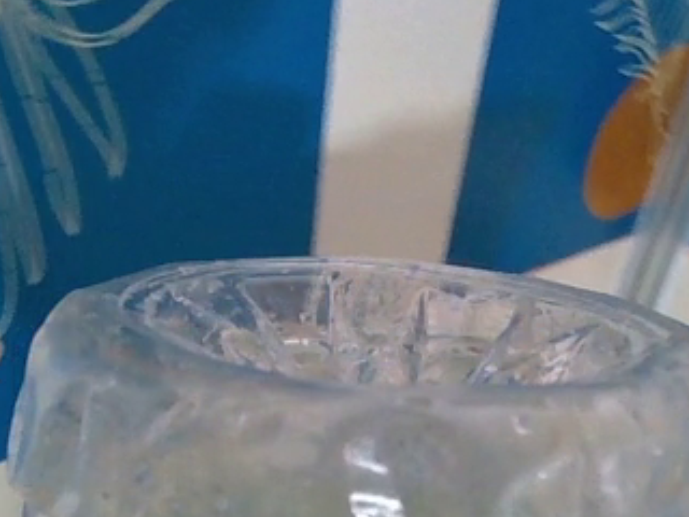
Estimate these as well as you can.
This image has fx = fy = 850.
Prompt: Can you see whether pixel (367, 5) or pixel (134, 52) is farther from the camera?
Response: pixel (367, 5)

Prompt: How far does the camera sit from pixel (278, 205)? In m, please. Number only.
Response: 0.537

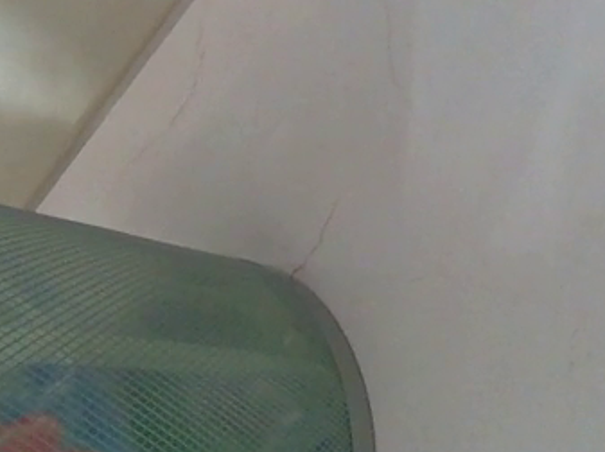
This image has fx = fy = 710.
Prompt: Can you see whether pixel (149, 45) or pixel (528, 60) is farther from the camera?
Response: pixel (149, 45)

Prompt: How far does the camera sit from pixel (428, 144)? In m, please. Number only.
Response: 0.340

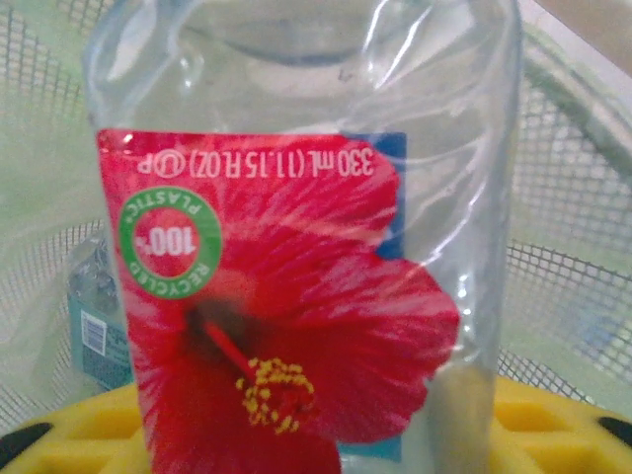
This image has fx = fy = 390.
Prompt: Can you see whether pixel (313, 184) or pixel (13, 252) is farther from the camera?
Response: pixel (13, 252)

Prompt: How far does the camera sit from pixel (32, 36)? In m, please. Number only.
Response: 0.110

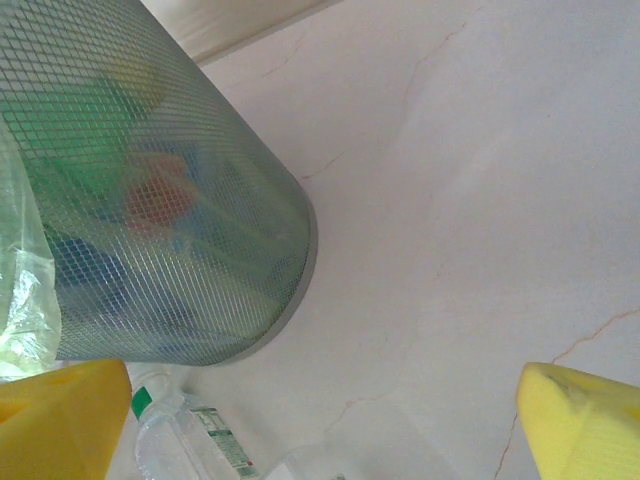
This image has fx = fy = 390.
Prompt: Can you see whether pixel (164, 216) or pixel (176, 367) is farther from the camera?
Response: pixel (176, 367)

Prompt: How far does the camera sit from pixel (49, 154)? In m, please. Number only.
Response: 0.150

